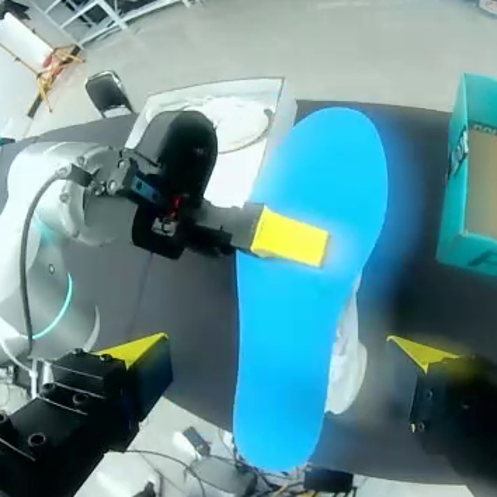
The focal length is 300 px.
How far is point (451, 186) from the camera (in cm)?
39.7
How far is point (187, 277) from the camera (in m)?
0.581
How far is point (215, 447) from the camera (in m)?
1.081
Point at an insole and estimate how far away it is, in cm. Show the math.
Position in the image: (323, 177)
Edges: (238, 268), (345, 300)
Size in the image = √((345 - 238)² + (300 - 268)²) = 112 px
Physical size ≈ 6.8 cm
Depth = focal length × physical size / size in the image = 300 × 6.8 / 112 = 18.2 cm
